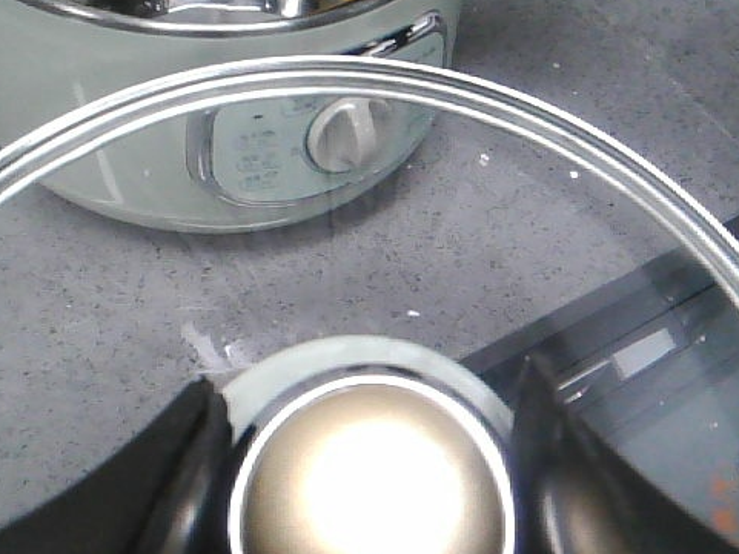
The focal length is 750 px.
i need the depth for the spot at pixel (567, 370) Answer: 0.375m
what depth is the spot at pixel (17, 155) at Answer: 0.175m
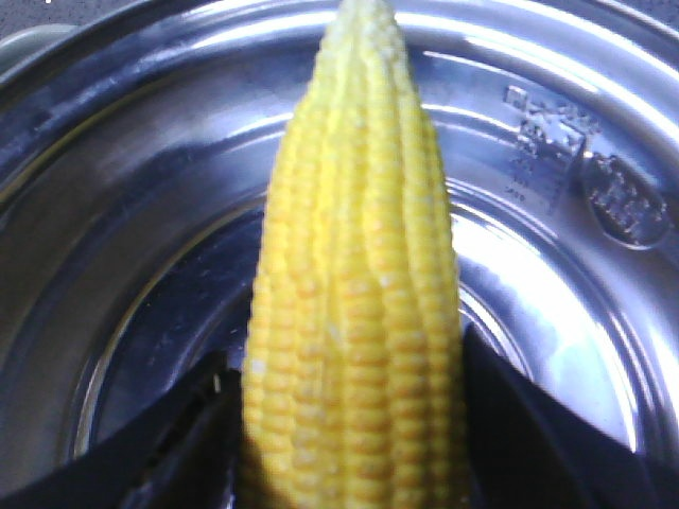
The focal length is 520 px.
i need the depth for the spot at pixel (20, 175) Answer: 0.151m
what depth is the spot at pixel (19, 57) at Answer: 0.177m
